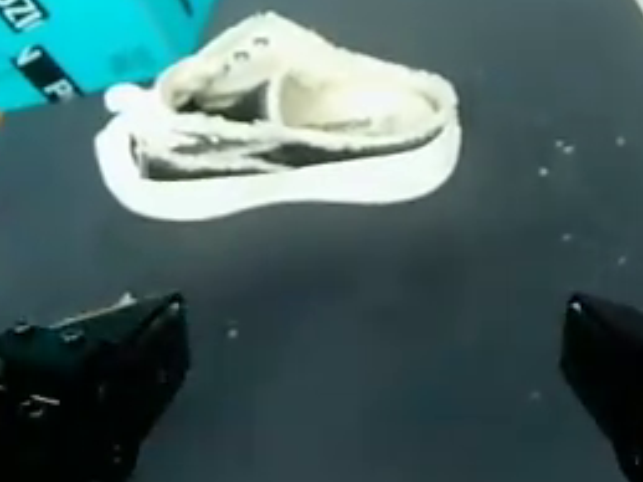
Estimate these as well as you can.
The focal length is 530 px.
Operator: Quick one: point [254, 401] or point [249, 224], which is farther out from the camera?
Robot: point [249, 224]
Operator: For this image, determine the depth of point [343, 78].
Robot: 32.6cm
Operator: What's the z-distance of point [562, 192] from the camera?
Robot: 29.8cm
